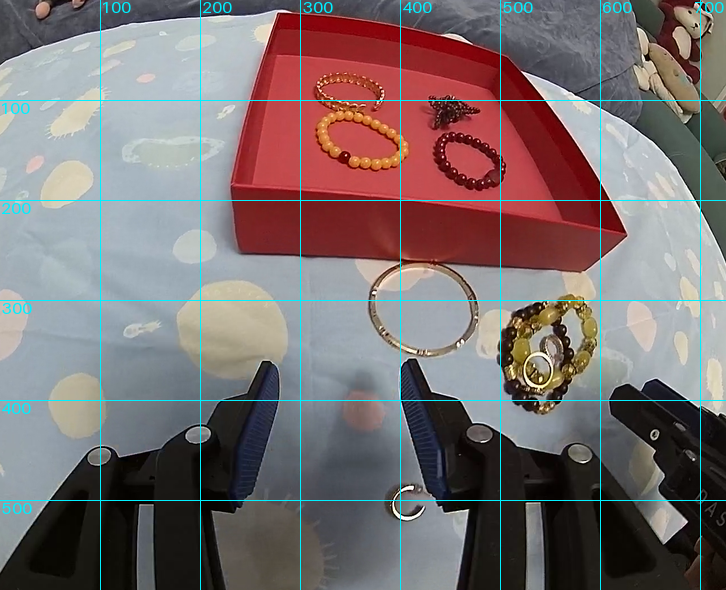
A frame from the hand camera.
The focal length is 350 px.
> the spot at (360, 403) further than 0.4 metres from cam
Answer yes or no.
no
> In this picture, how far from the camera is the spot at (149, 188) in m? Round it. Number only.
0.18
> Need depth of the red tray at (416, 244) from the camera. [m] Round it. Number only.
0.18
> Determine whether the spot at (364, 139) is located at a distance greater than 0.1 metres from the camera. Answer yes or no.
yes
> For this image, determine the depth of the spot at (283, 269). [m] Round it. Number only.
0.18
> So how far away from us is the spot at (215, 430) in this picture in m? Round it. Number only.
0.08
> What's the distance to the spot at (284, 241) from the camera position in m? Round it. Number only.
0.17
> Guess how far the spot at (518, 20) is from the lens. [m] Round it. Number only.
0.71
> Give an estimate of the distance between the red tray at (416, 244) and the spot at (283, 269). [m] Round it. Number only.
0.07
